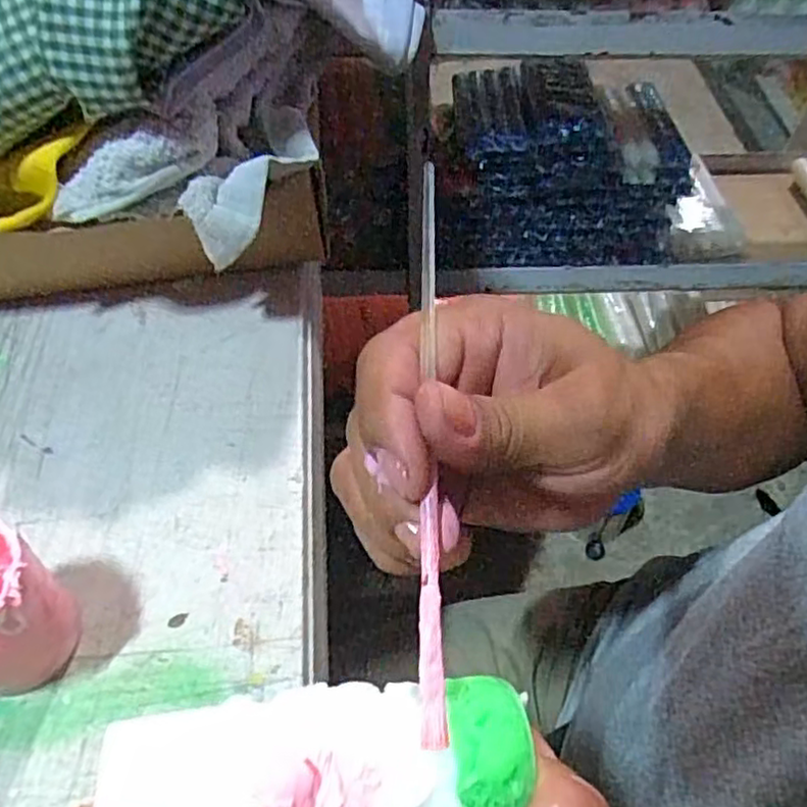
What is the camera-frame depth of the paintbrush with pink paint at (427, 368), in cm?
20.7
